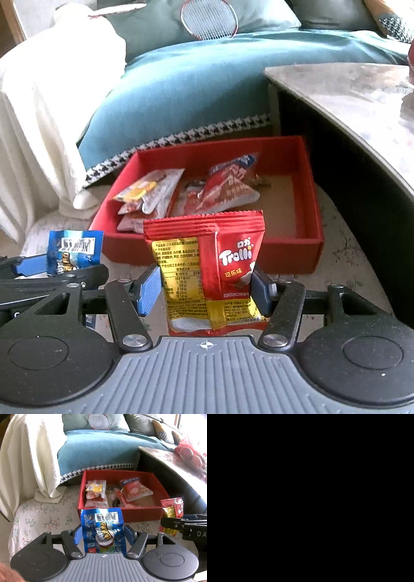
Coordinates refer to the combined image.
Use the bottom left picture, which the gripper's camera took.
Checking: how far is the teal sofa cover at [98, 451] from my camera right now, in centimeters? Around 31.7 cm.
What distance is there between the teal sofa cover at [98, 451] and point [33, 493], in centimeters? The distance is about 30.0 cm.
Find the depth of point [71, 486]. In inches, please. 14.8 in from the camera.
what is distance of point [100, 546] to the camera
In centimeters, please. 12.2 cm or so.
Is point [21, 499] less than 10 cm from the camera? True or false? False.
